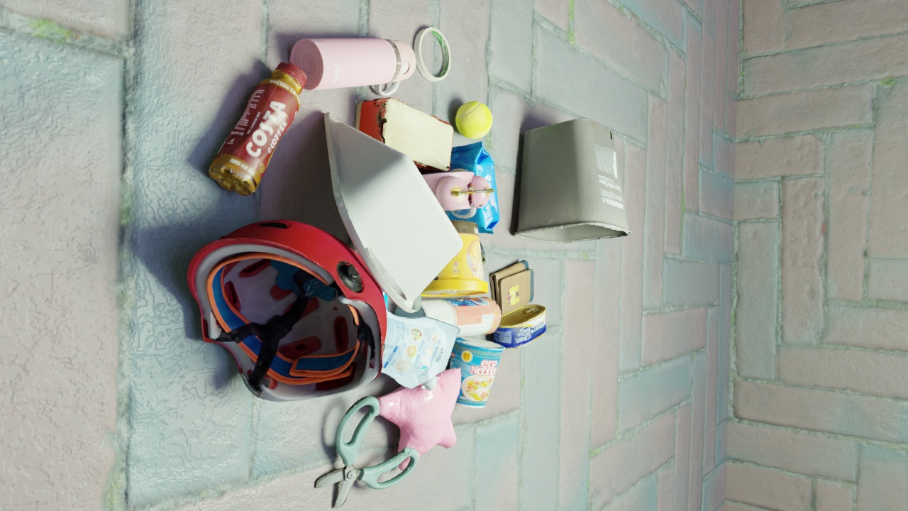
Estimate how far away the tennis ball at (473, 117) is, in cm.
114.3
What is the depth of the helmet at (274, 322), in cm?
77.0
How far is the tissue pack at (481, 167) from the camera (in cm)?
111.0
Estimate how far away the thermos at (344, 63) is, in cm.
92.1
